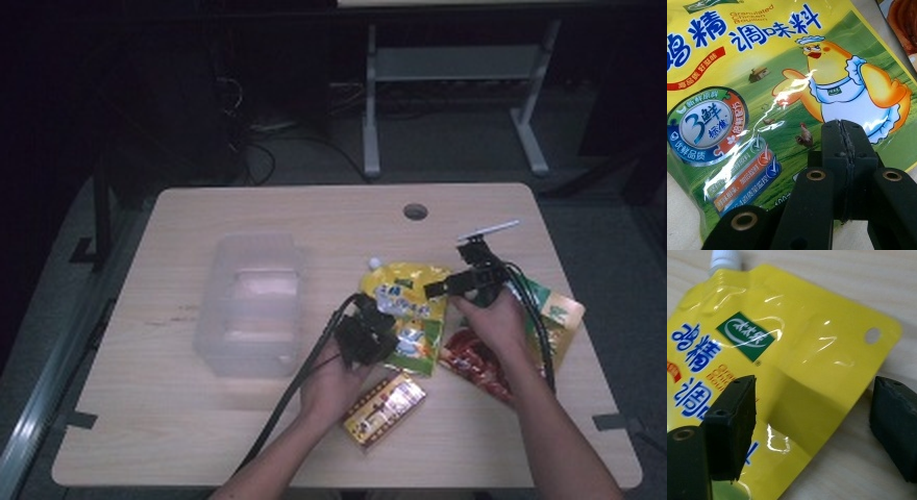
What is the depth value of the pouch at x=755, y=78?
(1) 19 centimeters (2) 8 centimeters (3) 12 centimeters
3
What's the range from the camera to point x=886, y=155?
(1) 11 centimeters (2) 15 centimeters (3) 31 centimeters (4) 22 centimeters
1
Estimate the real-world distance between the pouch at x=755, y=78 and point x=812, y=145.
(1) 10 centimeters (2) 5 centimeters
2
